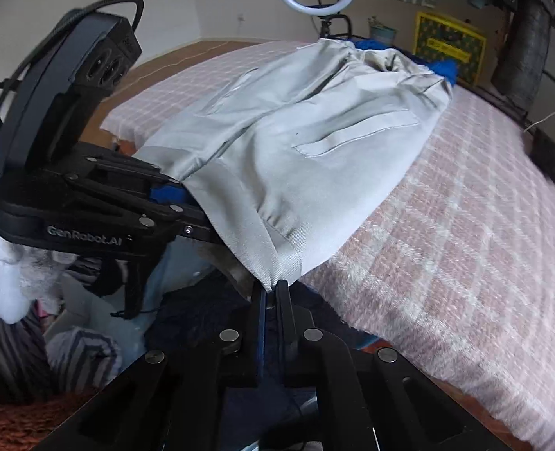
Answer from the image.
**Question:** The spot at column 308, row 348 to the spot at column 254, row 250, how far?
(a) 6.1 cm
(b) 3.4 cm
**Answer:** a

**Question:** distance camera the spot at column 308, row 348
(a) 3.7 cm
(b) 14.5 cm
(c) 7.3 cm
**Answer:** c

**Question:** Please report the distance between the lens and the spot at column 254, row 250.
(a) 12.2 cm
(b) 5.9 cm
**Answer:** a

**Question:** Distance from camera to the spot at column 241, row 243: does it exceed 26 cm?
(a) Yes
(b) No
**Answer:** b

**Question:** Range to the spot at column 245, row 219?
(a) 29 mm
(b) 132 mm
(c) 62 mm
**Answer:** b

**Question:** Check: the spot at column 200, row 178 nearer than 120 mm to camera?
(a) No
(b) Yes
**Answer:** a

